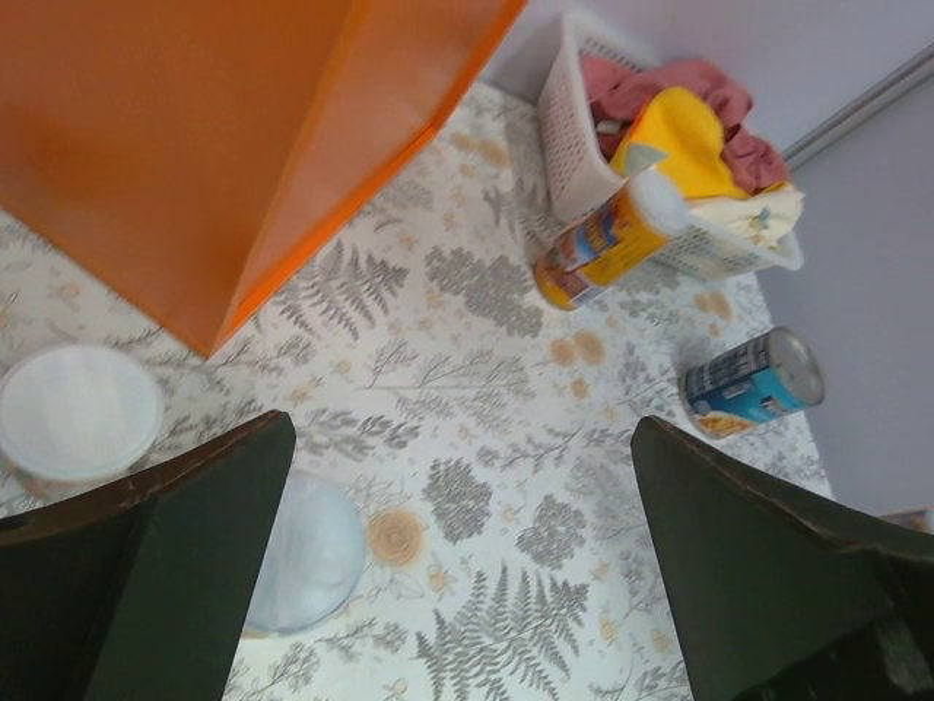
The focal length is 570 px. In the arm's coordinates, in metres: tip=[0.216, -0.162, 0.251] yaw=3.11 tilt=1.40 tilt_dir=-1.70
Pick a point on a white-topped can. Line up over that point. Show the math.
White-topped can: pixel (79, 405)
Spot straight below the gripper: (288, 535)
Gap right in the picture: about -0.100 m
Gap up in the picture: about 0.049 m
Picture right, in the arm's axes = (cos(yaw), sin(yaw)) = (cos(3.11), sin(3.11)) = (-1.000, 0.032)
Picture up, in the arm's axes = (-sin(yaw), cos(yaw)) = (-0.032, -1.000)
Move = gap right * picture right + gap up * picture up = -0.100 * (-1.000, 0.032) + 0.049 * (-0.032, -1.000) = (0.098, -0.052) m
New position = tip + move = (0.216, -0.162) + (0.098, -0.052) = (0.314, -0.214) m
Length of the move = sqrt(0.098^2 + (-0.052)^2) = 0.111 m
Lined up to begin with (within 0.02 m)? 0.111 >= 0.02, so no
